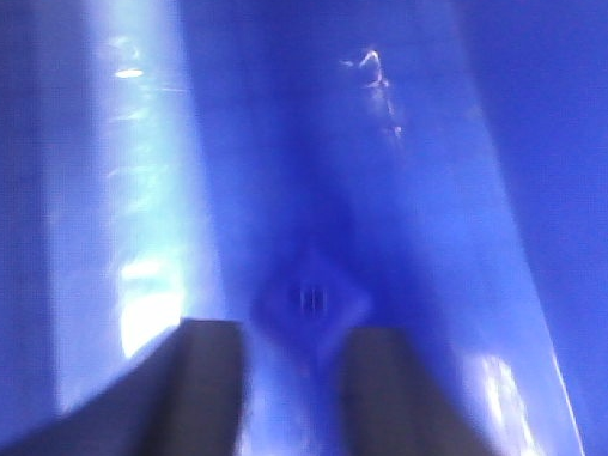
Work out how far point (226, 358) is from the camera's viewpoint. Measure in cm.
9.9 centimetres

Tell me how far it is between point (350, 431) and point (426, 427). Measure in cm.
1.2 centimetres

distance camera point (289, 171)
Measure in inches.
15.1 inches

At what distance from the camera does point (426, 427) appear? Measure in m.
0.082 metres

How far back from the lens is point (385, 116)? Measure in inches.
15.8 inches

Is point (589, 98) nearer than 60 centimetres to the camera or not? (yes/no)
yes

